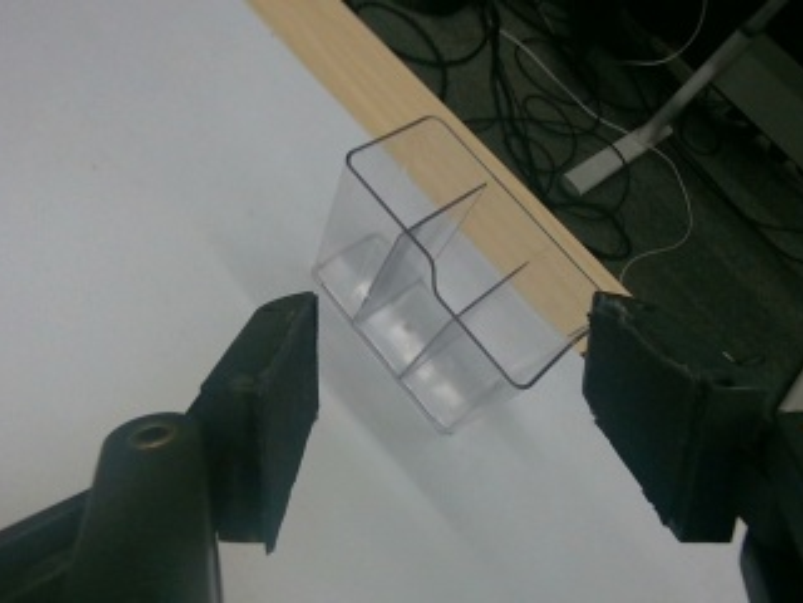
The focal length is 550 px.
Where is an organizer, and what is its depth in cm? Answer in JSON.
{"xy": [460, 292], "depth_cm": 31.6}
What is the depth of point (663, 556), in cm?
30.9
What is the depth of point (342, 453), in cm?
28.1
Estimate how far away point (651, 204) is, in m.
1.484
